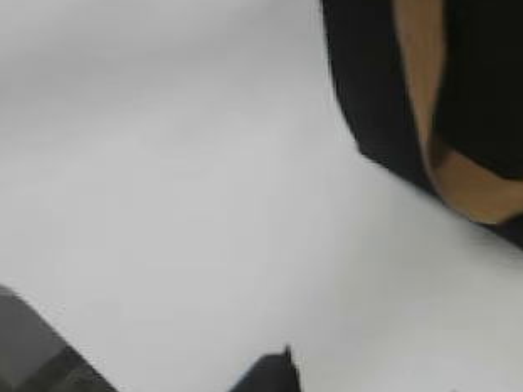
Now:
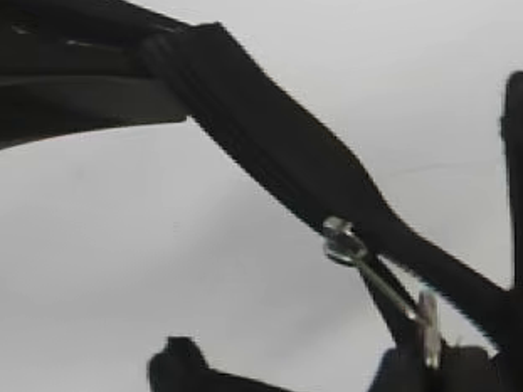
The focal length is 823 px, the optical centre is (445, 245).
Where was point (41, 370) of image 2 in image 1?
[149, 89]
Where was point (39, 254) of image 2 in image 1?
[128, 29]
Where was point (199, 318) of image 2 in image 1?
[259, 41]
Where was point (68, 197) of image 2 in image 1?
out of view
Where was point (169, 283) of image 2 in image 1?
[232, 27]
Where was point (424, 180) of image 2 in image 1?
out of view
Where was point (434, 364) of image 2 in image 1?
on the gripper
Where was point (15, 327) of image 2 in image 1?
[122, 70]
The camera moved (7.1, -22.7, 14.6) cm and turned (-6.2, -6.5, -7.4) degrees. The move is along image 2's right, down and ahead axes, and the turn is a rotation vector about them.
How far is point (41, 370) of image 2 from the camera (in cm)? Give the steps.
Match in image 1: (149, 89)
Lens distortion: small
Corrected for the turn = (149, 89) rotated by (6.2, 6.5, 7.4) degrees = (272, -30)
Shift in y = -30 − 370 = -400 px
Pixels from centre = -30 − 245 = -275 px
Depth = (focal length × move down − pixels from centre × move ahead) ÷ shift = (823 × (-22.7) − (-275) × 14.6) ÷ (-400) = (-18682.1 − (-4015)) ÷ (-400) = -14667.1 ÷ (-400) = 36.7 cm
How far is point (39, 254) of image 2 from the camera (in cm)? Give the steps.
Match in image 1: (128, 29)
Lens distortion: small
Corrected for the turn = (128, 29) rotated by (6.2, 6.5, 7.4) degrees = (257, -94)
Shift in y = -94 − 254 = -348 px
Pixels from centre = -94 − 245 = -339 px
Depth = (focal length × move down − pixels from centre × move ahead) ÷ shift = (823 × (-22.7) − (-339) × 14.6) ÷ (-348) = (-18682.1 − (-4949.4)) ÷ (-348) = -13732.7 ÷ (-348) = 39.5 cm
